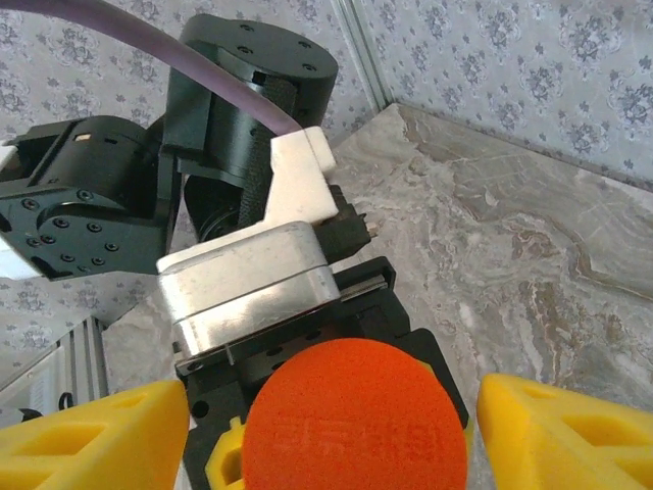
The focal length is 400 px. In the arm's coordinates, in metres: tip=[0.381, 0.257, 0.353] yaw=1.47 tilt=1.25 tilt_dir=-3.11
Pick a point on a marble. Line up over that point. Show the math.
Marble: pixel (520, 252)
Spot straight below the gripper: (332, 396)
Error right in the picture ~ 0.122 m
Error up in the picture ~ 0.286 m
Picture right, in the arm's axes = (cos(yaw), sin(yaw)) = (cos(1.47), sin(1.47)) = (0.101, 0.995)
Picture up, in the arm's axes = (-sin(yaw), cos(yaw)) = (-0.995, 0.101)
Move = error right * picture right + error up * picture up = 0.122 * (0.101, 0.995) + 0.286 * (-0.995, 0.101) = (-0.272, 0.150) m
Goal = tip + move = (0.381, 0.257) + (-0.272, 0.150) = (0.109, 0.407) m
Distance to move = sqrt((-0.272)**2 + 0.150**2) = 0.311 m
Lined up to begin with (within 0.02 m)? 0.311 >= 0.02, so no
